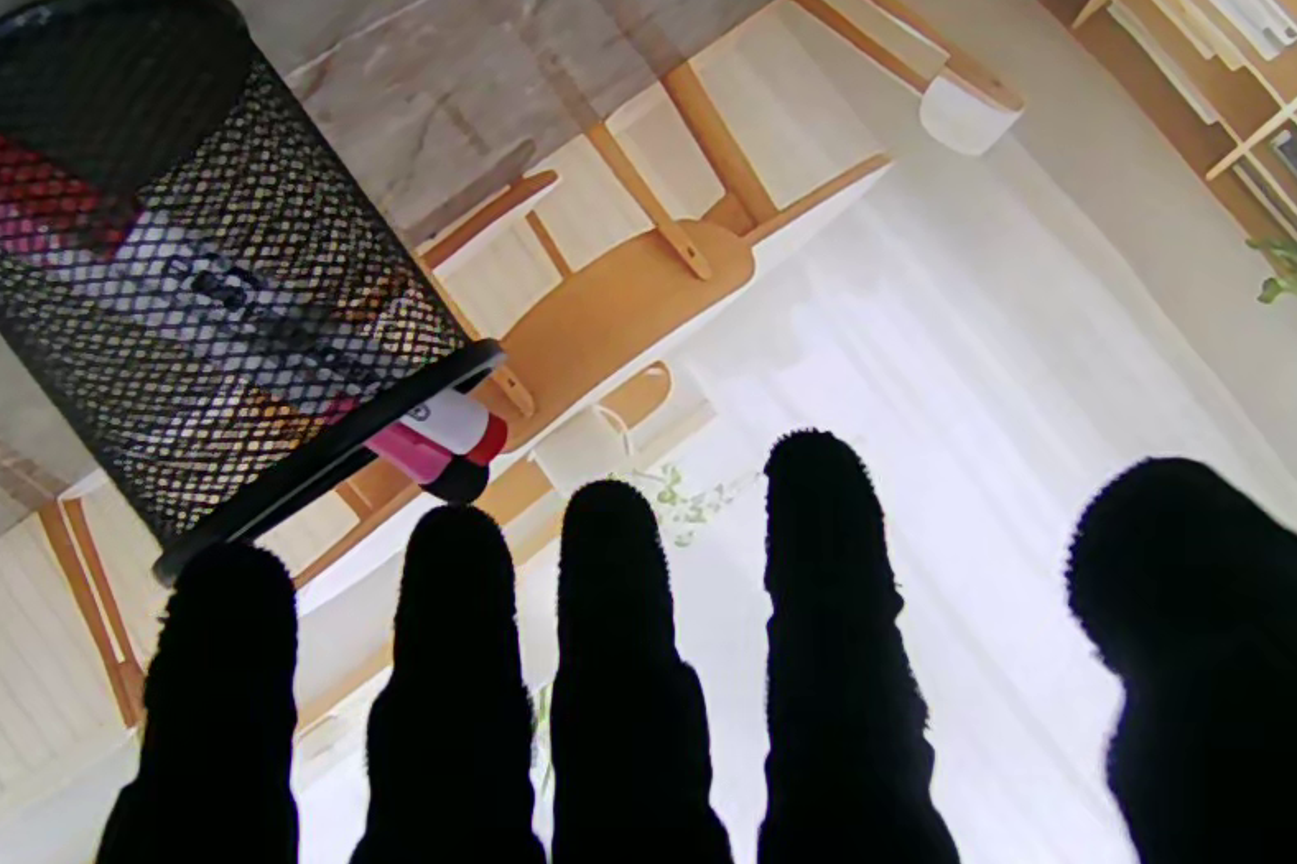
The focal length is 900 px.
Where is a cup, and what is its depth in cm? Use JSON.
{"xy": [175, 254], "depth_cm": 17.9}
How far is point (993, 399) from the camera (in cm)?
46.4
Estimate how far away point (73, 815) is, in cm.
45.5
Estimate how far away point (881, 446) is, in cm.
45.9
